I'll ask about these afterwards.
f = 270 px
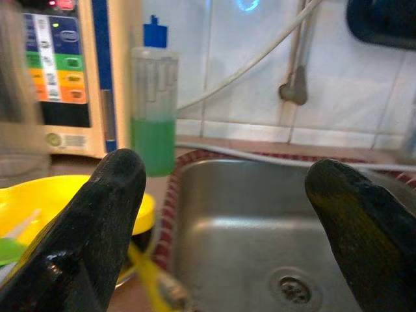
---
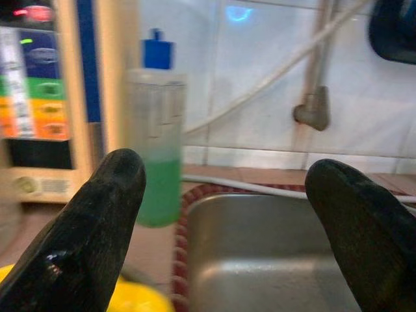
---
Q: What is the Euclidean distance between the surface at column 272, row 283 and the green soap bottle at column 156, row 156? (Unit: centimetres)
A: 31.3 cm
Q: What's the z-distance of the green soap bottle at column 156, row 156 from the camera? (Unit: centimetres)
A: 26.8 cm
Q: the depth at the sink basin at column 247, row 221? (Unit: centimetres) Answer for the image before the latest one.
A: 52.0 cm
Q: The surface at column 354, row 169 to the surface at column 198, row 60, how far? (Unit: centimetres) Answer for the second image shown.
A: 37.4 cm
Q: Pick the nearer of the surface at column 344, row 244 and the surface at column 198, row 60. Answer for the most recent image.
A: The surface at column 344, row 244
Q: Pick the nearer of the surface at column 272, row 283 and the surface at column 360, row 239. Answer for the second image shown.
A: The surface at column 360, row 239
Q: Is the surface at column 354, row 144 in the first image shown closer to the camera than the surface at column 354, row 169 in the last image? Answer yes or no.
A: No
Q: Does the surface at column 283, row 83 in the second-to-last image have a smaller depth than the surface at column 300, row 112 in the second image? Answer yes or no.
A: No
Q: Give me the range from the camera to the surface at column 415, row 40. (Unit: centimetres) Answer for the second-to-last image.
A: 46.5 cm
